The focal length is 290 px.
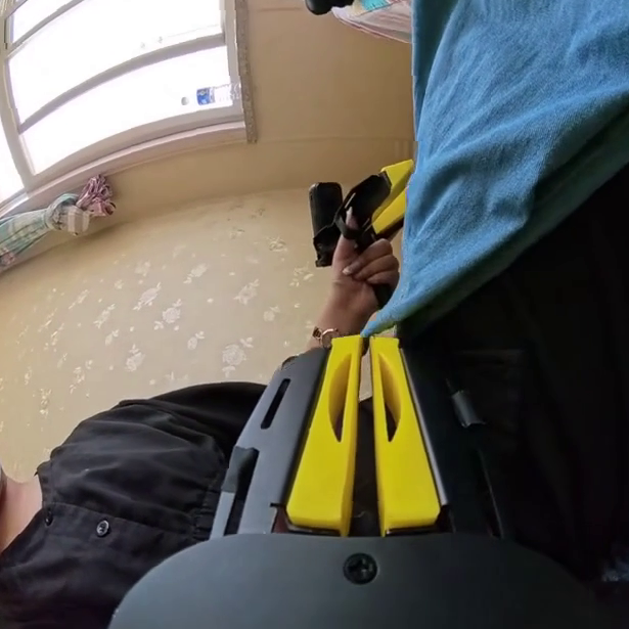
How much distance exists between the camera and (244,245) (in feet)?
3.800

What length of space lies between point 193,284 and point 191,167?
2.139ft

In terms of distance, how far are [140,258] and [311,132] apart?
93.4cm

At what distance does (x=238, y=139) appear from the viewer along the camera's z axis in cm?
118.3

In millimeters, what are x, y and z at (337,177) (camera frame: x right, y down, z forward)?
(98, -712, 1418)

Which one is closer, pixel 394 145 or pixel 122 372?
pixel 122 372

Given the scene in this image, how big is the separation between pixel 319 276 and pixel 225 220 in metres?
0.580

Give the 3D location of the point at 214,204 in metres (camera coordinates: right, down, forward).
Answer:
(-0.514, -0.559, 1.386)

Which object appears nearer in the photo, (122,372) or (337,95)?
(122,372)

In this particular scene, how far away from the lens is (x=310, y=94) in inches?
41.98

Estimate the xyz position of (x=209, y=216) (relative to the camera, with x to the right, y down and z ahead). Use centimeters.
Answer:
(-50.9, -47.0, 131.5)

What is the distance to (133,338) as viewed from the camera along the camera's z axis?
88.3 centimetres

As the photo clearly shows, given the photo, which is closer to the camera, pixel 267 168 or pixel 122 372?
pixel 122 372

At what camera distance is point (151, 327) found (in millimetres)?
909

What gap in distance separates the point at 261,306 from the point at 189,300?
26.7 cm

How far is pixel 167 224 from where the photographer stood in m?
1.302

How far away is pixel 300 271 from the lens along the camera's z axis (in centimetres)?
105.8

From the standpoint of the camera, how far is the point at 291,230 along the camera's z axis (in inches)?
48.03

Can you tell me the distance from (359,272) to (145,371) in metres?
0.772

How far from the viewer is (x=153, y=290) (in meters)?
1.020

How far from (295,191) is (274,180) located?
120mm
